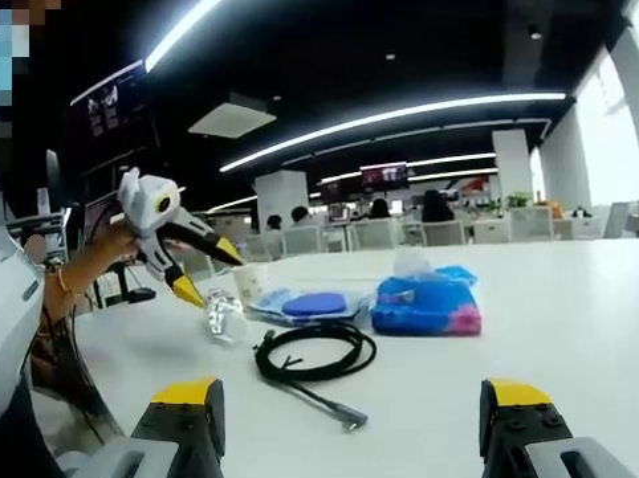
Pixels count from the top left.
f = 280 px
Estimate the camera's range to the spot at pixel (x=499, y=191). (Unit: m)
4.47 m
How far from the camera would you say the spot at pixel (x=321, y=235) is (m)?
3.35 m
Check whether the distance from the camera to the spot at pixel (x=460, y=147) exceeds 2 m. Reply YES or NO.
YES
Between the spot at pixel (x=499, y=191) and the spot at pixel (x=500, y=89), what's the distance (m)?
2.05 m
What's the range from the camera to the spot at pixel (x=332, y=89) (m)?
3.52 m
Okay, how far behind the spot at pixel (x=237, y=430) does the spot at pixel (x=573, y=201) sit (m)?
2.50 m
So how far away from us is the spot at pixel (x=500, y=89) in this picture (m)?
3.11 m
